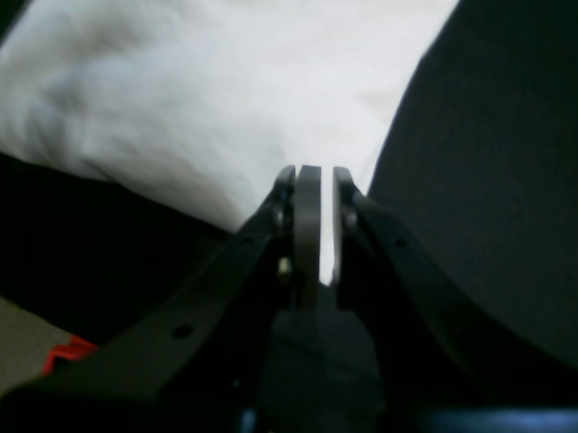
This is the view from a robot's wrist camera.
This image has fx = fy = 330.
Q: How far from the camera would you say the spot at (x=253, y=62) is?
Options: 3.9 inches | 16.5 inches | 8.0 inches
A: 8.0 inches
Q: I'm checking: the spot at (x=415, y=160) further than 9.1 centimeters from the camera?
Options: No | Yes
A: Yes
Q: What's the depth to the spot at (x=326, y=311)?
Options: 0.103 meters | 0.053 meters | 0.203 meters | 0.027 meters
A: 0.203 meters
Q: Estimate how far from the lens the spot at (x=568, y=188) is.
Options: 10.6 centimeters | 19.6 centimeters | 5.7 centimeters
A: 19.6 centimeters
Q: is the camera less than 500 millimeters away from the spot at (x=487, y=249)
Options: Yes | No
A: Yes
